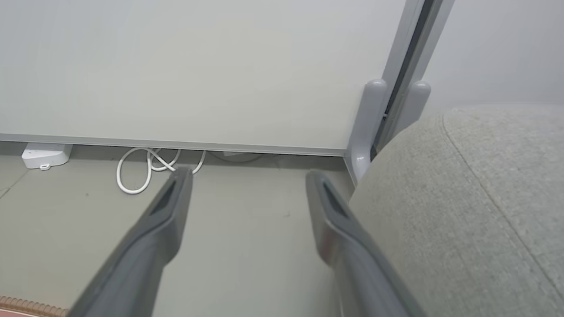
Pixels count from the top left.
The seat seen at x=514, y=217 sits 6.8in from the camera.
Measured in 3D, the distance from the small white box seen at x=44, y=156 to the seat seen at x=514, y=217 is 31.6in.
Relative to the white panel wall seen at x=159, y=41, the small white box seen at x=44, y=156 is further back by 5.0in.
From the lens, the point at x=479, y=148 is about 8.7in away.
